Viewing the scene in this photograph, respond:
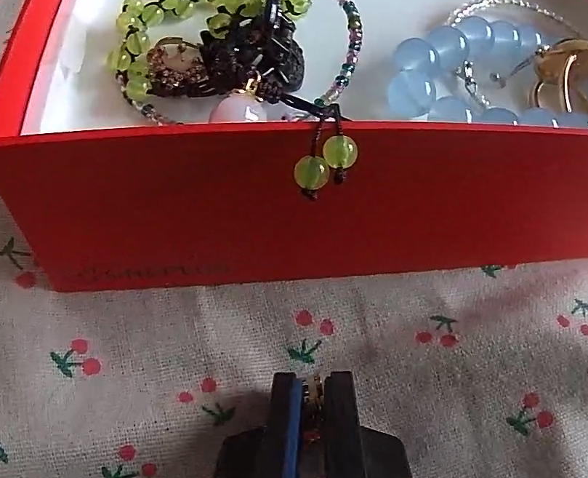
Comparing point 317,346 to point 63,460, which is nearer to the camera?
point 63,460

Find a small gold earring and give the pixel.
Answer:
[313,395]

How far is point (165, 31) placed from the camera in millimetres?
126

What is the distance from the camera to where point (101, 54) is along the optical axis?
0.389ft

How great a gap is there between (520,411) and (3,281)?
13.6 centimetres

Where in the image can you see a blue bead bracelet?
[435,58]

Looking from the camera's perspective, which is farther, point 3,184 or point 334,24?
point 334,24

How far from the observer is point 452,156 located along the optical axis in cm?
9.8

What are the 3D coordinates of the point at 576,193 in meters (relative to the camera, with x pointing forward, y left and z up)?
(0.112, -0.066, 0.011)

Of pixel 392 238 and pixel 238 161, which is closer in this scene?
pixel 238 161

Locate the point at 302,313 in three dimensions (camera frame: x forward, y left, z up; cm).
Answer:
(13.3, -0.2, -1.9)

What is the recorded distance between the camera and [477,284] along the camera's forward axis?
5.47 inches

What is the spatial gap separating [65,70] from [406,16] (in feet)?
0.308

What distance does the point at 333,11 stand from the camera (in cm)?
13.8

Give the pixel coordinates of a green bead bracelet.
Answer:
(190, 20)

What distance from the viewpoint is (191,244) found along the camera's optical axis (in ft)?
0.378

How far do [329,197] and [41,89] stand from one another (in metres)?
0.068

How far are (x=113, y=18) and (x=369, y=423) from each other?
0.392ft

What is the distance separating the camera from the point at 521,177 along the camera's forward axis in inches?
4.18

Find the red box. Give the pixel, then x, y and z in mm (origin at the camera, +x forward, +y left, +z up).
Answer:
[357, 217], at (113, -13, 4)

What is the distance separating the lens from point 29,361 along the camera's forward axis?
0.115 m
